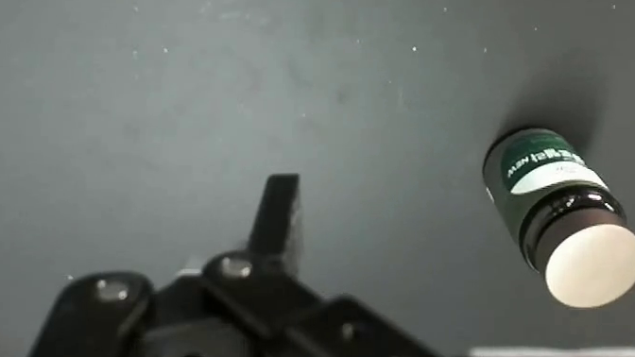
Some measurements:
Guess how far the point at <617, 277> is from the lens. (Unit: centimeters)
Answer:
37.4 centimeters
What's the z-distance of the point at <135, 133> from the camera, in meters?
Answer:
0.448 meters
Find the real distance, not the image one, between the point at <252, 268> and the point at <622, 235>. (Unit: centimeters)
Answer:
29.8 centimeters
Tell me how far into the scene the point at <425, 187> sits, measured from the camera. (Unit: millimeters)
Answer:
481 millimeters
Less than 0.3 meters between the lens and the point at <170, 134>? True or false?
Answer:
false
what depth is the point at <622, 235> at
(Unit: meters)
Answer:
0.360 meters
